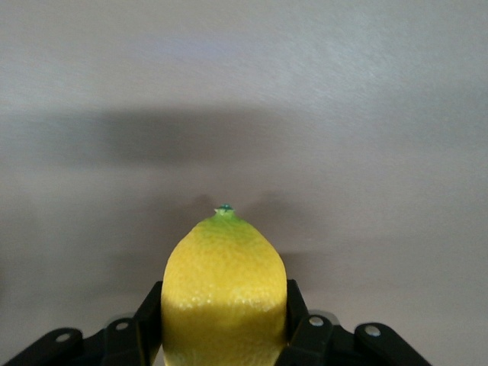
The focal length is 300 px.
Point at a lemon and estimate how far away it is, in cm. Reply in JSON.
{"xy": [224, 290], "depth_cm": 10.9}
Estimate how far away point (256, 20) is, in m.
0.140
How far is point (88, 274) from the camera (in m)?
0.177
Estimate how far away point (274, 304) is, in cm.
11.5
